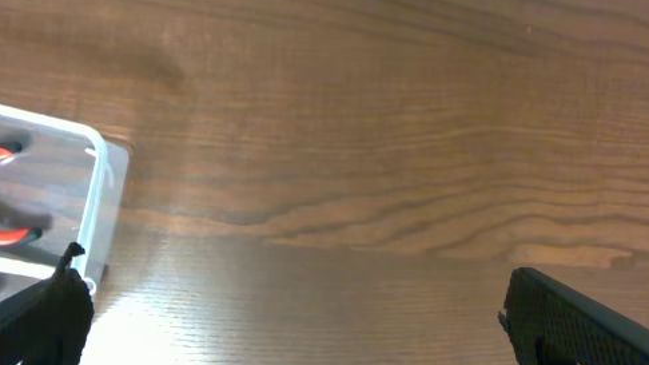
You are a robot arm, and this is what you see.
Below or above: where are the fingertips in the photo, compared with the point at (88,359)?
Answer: above
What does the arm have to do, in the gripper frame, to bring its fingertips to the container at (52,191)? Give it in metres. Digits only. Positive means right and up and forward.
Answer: [-0.205, -0.116, 0.241]
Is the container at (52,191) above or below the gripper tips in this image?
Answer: above
